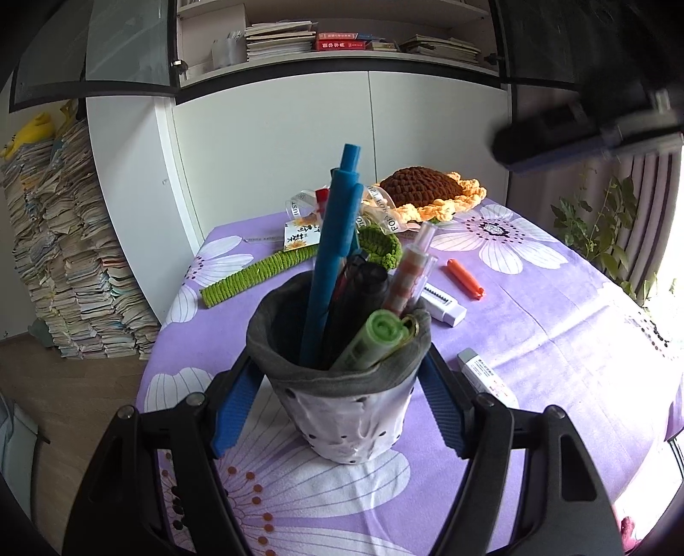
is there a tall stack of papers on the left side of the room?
Yes, papers are piled high on the left.
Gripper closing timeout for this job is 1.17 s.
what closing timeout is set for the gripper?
The gripper closing timeout is 1.17 s.
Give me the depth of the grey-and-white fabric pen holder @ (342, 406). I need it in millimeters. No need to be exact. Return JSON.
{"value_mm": 76}
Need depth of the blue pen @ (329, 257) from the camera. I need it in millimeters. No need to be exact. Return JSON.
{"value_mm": 92}
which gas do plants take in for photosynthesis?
Carbon dioxide
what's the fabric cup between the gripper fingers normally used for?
Holding pens and markers
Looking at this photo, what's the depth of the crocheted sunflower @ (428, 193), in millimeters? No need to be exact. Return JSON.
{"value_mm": 324}
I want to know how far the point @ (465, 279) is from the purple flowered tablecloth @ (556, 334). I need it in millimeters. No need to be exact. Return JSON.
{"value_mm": 116}
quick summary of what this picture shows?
A gripper with black fingers is around a fabric cup of pens on a table with a purple flowered cloth, with a crocheted flower, a few small items and paper stacks behind.
